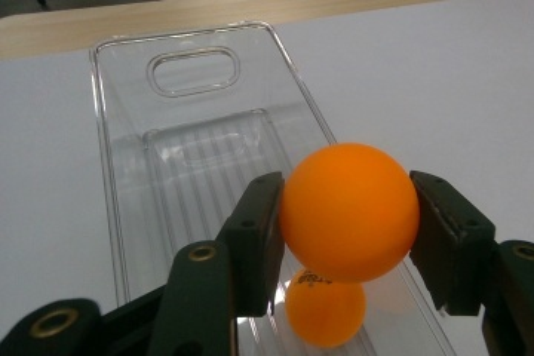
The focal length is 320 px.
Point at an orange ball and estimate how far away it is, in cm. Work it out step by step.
Position in the image: (324, 303)
Endpoints: (285, 301), (363, 321)
Size in the image = √((363 - 285)² + (321 - 301)²) = 81 px
Physical size ≈ 3.9 cm
Distance = focal length · physical size / size in the image = 320 · 3.9 / 81 = 15.4 cm
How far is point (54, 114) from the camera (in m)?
0.233
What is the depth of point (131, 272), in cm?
18.2
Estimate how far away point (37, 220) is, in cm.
19.3
